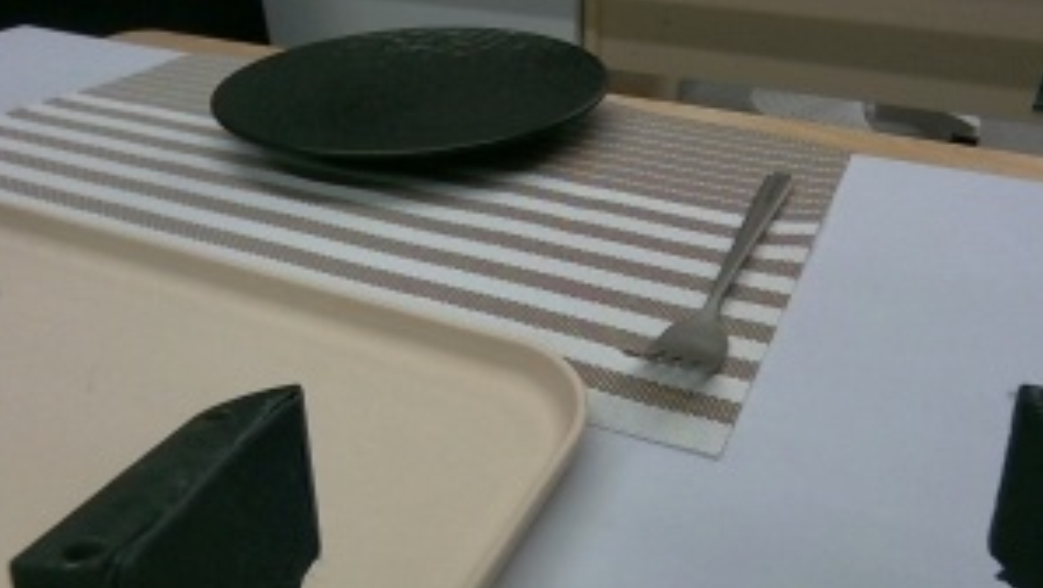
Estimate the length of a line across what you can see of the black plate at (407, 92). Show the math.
Physical span ≈ 19.9 cm
Opposite edges: (211, 110), (602, 77)
Span in the image = √((602 - 211)² + (110 - 77)²) = 392 px
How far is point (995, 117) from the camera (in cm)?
125.3
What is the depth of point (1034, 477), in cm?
9.2
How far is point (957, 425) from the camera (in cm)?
22.5
